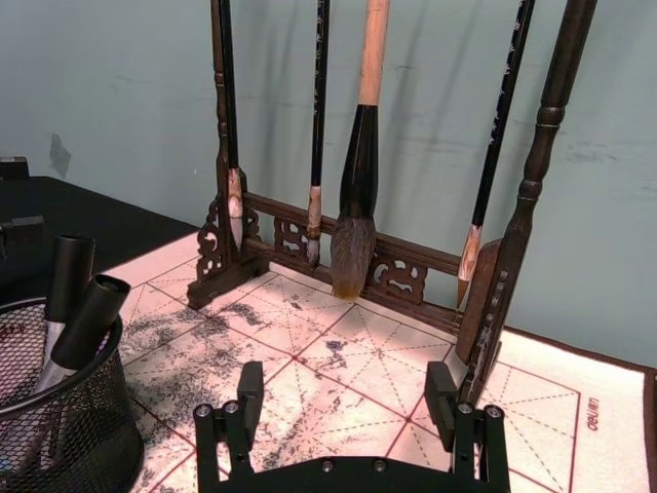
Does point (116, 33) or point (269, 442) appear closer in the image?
point (269, 442)

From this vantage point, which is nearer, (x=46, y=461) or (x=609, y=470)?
(x=46, y=461)

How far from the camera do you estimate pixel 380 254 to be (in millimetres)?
301

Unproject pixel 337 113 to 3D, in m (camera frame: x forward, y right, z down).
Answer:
(0.401, 0.011, -0.132)

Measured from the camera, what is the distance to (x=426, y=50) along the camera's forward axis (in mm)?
340

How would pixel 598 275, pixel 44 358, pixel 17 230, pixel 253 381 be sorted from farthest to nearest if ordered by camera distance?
pixel 598 275 > pixel 17 230 > pixel 44 358 > pixel 253 381

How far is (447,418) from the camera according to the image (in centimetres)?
13.7

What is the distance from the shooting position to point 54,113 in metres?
0.666

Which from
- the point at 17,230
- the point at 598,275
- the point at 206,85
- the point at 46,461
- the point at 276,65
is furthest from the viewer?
the point at 206,85

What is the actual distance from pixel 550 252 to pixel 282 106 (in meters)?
0.297

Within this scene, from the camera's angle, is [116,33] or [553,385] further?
[116,33]

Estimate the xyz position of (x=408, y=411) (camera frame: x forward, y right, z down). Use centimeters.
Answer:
(28.4, 5.8, 11.6)

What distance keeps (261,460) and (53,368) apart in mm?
128

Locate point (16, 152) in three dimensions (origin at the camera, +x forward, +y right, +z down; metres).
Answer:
(0.783, -0.605, -0.185)

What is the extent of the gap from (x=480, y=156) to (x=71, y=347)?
0.324m

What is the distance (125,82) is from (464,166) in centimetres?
46.7

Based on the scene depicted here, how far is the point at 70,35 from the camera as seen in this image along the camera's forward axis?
1.880 feet

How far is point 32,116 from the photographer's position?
0.708m

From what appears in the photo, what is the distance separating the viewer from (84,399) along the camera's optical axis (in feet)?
0.604

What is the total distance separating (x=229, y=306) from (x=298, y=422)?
15.1 centimetres

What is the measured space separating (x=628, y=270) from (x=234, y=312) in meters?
0.333

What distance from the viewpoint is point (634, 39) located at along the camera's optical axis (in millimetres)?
270

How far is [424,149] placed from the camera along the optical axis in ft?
1.207
